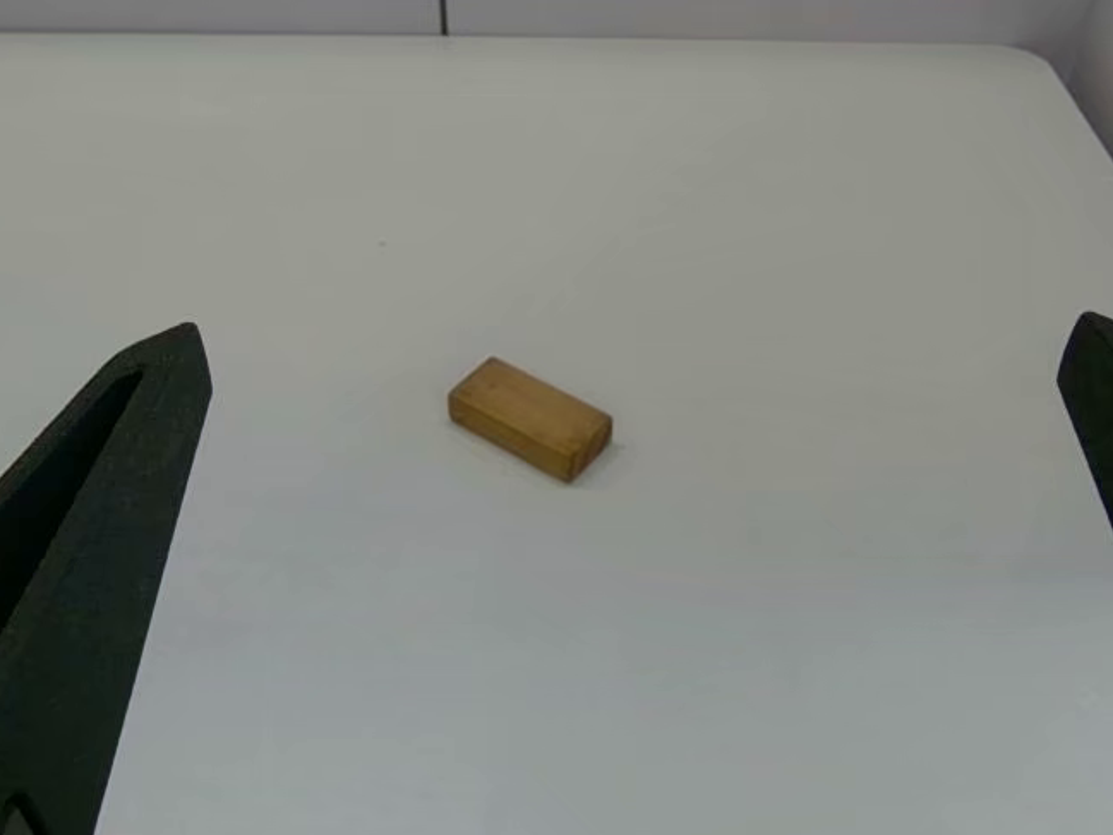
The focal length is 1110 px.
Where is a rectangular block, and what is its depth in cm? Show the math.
Location: (532, 419)
Endpoints: (458, 382), (600, 456)
Apparent span = sqrt((600 - 458)^2 + (456 - 382)^2) = 160 px
Actual span ≈ 6.0 cm
Distance from the camera = focal length * actual span / apparent span = 1110 * 6.0 / 160 = 41.6 cm
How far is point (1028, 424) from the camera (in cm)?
41.2
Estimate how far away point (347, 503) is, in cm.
38.5
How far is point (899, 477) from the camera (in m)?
0.392
